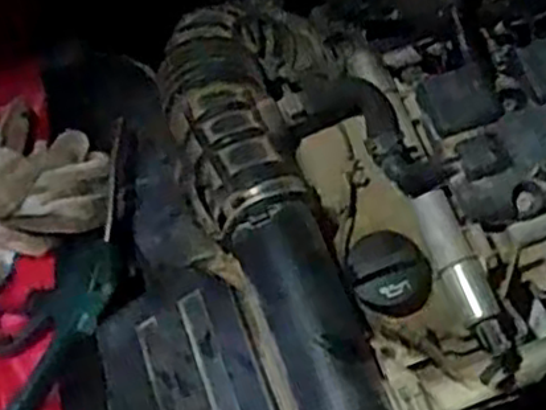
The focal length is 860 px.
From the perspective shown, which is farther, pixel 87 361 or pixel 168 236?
pixel 168 236

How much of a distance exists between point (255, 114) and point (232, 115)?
1.8cm

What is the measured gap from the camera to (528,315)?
0.72 meters

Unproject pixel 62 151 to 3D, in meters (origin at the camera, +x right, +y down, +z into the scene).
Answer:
(-0.166, -0.043, 0.699)

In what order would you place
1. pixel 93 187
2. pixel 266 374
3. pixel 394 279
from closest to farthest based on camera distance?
pixel 266 374
pixel 394 279
pixel 93 187

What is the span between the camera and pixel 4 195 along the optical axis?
68.4 centimetres

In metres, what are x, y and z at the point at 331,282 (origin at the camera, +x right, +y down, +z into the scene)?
(0.038, 0.050, 0.551)

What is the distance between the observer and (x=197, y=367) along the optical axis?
57.8 cm

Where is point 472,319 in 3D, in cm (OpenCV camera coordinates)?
(14.2, 8.1, 60.0)

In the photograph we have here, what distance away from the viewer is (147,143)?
700 mm

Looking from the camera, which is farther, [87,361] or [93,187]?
[93,187]

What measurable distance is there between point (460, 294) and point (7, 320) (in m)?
0.35

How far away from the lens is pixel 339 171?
660 mm

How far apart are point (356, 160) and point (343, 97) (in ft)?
0.17

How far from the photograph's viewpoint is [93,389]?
0.62 meters

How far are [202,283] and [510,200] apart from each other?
0.23 meters

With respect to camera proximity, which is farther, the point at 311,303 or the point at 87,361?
the point at 87,361

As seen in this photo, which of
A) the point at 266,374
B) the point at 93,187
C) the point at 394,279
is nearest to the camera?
the point at 266,374

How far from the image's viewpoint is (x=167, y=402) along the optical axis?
0.58m

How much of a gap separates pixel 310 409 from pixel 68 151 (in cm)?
30.2

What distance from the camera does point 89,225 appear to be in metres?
0.69

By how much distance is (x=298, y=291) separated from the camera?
1.823ft

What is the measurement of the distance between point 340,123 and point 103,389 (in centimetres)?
26.5
